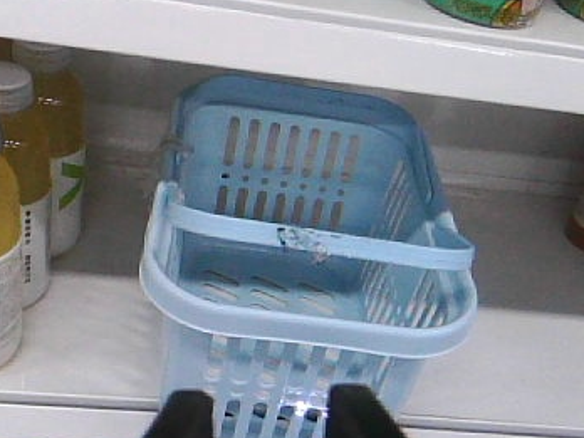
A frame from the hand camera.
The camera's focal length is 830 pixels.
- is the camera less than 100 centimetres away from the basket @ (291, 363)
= yes
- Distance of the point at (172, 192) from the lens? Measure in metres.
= 0.512
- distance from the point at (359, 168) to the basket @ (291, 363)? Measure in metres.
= 0.244
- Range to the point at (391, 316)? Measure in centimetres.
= 60.4
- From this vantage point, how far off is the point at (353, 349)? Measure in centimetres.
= 46.0
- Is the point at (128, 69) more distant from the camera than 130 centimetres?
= no
